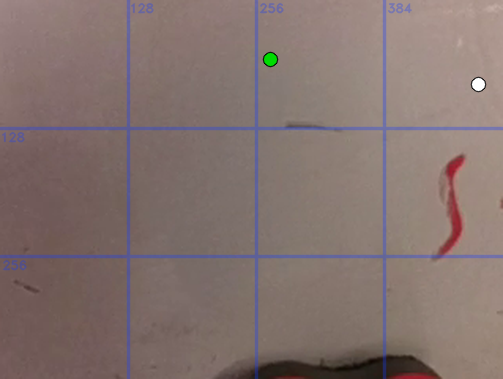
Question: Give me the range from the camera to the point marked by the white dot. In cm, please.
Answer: About 6.8 cm

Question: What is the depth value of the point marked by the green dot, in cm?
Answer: About 6.8 cm

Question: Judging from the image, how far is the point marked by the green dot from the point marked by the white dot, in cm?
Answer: About 2.9 cm

